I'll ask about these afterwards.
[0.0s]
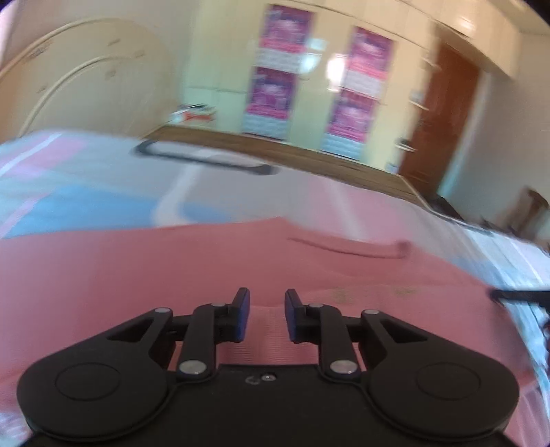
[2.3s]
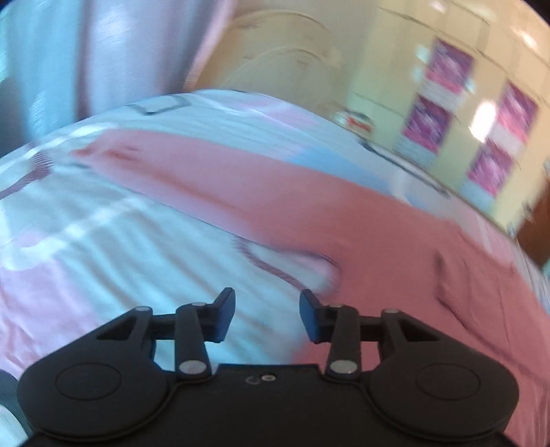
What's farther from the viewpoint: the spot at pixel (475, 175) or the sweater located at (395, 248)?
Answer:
spot at pixel (475, 175)
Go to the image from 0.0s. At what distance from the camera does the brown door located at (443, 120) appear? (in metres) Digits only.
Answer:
2.386
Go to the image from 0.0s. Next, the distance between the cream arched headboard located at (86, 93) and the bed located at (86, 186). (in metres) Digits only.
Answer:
0.887
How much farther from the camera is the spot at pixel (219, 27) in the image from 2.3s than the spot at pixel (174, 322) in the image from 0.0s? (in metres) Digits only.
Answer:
0.501
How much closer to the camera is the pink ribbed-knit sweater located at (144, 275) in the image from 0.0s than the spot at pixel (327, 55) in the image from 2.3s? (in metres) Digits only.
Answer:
1.135
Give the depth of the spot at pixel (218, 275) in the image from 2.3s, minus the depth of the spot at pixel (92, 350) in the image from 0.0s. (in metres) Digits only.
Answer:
0.164
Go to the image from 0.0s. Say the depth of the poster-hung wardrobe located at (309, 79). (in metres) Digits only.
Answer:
1.927
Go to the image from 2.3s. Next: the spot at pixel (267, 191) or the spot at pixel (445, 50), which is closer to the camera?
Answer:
spot at pixel (267, 191)
